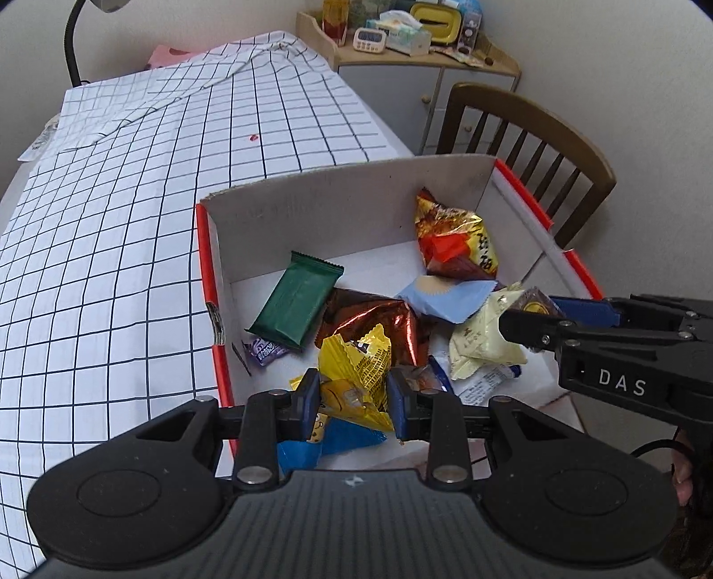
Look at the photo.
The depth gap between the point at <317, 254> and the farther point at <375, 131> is 6.2 inches.
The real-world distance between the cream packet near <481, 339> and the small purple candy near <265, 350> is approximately 6.9 inches.
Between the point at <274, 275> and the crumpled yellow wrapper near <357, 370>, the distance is 8.2 inches.
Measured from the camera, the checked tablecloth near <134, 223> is 13.7 inches away.
